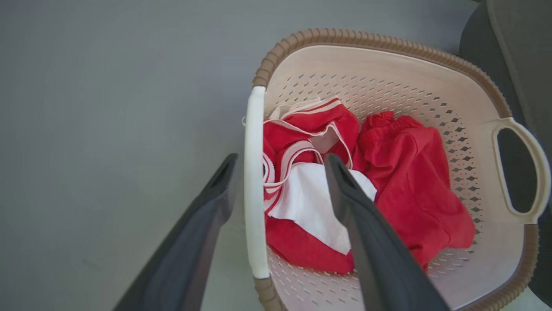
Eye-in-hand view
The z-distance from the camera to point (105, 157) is 22.5 centimeters.
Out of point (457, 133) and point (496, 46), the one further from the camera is point (496, 46).
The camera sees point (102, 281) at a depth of 20.6 centimeters.
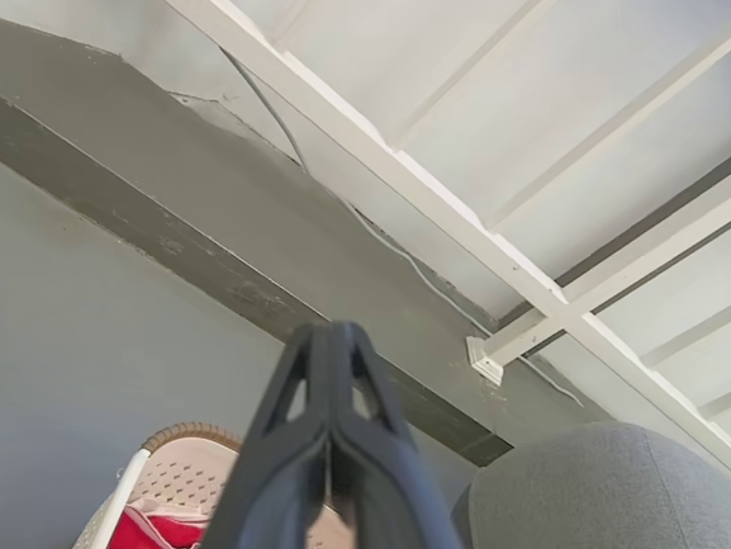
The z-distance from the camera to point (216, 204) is 77.6 centimeters.
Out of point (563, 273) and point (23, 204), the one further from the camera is point (563, 273).
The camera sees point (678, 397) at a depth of 107.7 centimeters.
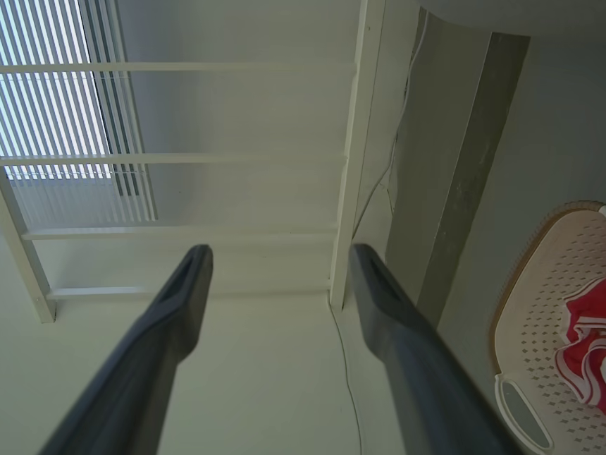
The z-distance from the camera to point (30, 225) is 93.5 centimeters.
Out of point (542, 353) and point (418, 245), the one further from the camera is point (418, 245).
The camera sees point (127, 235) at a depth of 91.4 centimeters.
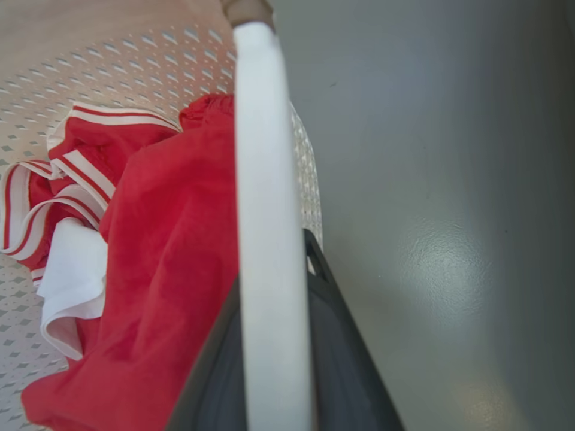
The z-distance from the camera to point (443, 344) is 21.2 centimeters.
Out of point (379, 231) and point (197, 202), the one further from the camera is point (379, 231).
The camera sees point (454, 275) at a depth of 21.3 centimeters.
